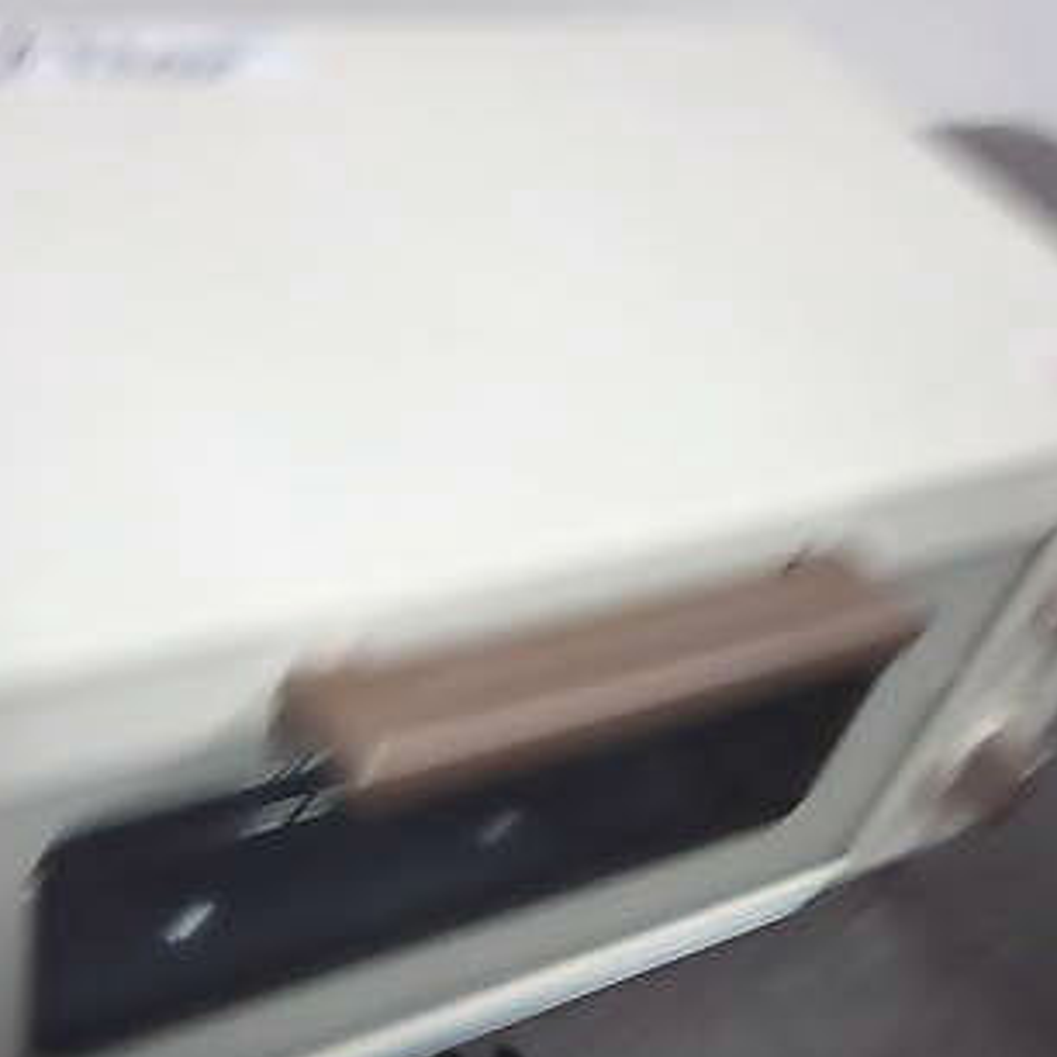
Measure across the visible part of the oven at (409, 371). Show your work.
Physical size ≈ 26.8 cm
Endpoints: (341, 25), (536, 1015)
Apparent size = √((536 - 341)² + (1015 - 25)²) = 1009 px
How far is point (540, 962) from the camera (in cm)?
43.1
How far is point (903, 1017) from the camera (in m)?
0.497
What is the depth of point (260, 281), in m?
0.318
